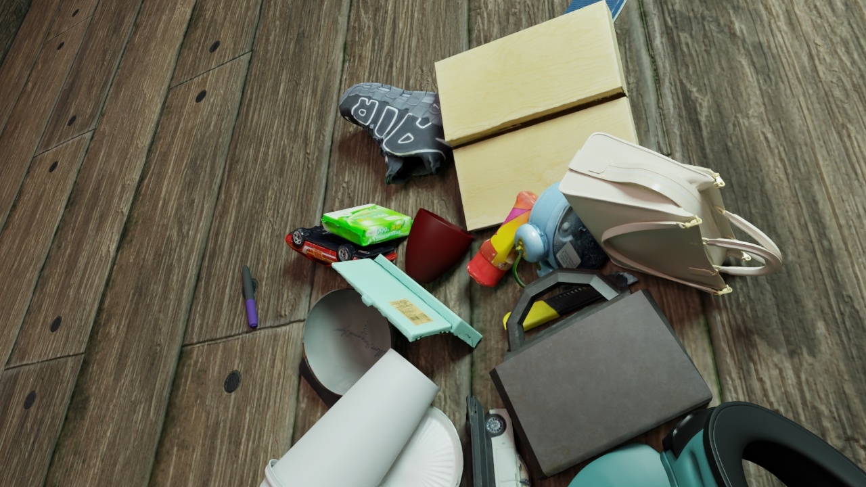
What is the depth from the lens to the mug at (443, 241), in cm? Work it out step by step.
Edge pixels: (448, 221), (416, 281)
Actual size across the line of sight ≈ 9.7 cm
Apparent size = √((448 − 416)² + (281 − 221)²) = 68 px
Focal length ≈ 620 px
Distance from the camera = focal length × actual size ÷ apparent size = 620 × 9.7 ÷ 68 = 88.4 cm
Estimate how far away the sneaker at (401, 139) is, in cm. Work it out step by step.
Edge pixels: (340, 113), (441, 113)
Actual size across the line of sight ≈ 16.4 cm
Apparent size = 441 − 340 = 101 px
Distance from the camera = focal length × actual size ÷ apparent size = 620 × 16.4 ÷ 101 = 100.7 cm
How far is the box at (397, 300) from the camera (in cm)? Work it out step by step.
Edge pixels: (331, 265), (481, 337)
Actual size across the line of sight ≈ 22.0 cm
Apparent size = √((481 − 331)² + (337 − 265)²) = 166 px
Distance from the camera = focal length × actual size ÷ apparent size = 620 × 22.0 ÷ 166 = 82.2 cm
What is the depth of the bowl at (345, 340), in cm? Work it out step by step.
Edge pixels: (305, 379), (376, 309)
Actual size across the line of sight ≈ 13.9 cm
Apparent size = √((376 − 305)² + (379 − 309)²) = 100 px
Distance from the camera = focal length × actual size ÷ apparent size = 620 × 13.9 ÷ 100 = 86.2 cm
